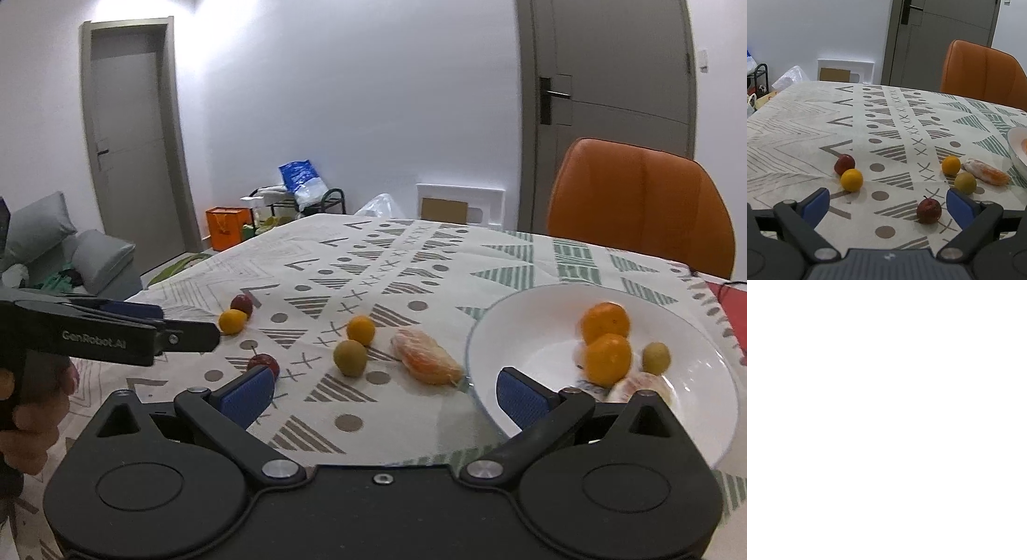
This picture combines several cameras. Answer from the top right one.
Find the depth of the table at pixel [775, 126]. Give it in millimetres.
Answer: 304 millimetres.
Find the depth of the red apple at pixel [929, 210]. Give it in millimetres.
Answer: 193 millimetres.
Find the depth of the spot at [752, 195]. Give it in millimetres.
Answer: 187 millimetres.
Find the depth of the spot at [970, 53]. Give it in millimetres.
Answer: 750 millimetres.
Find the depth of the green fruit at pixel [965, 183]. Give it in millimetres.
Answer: 234 millimetres.
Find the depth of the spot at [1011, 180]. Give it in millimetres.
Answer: 268 millimetres.
